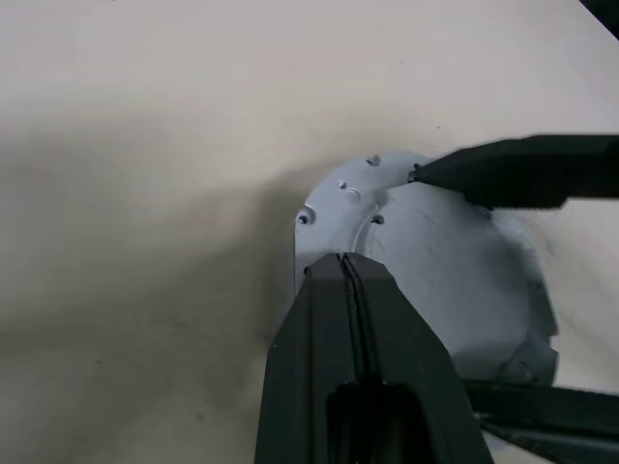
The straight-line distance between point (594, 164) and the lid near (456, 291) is six centimetres.
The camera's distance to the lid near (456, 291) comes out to eleven centimetres.
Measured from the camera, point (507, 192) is thirteen centimetres away.
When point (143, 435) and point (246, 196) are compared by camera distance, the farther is point (246, 196).
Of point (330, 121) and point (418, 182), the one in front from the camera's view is point (418, 182).
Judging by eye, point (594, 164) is eleven centimetres from the camera.
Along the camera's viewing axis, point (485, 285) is twelve centimetres out.
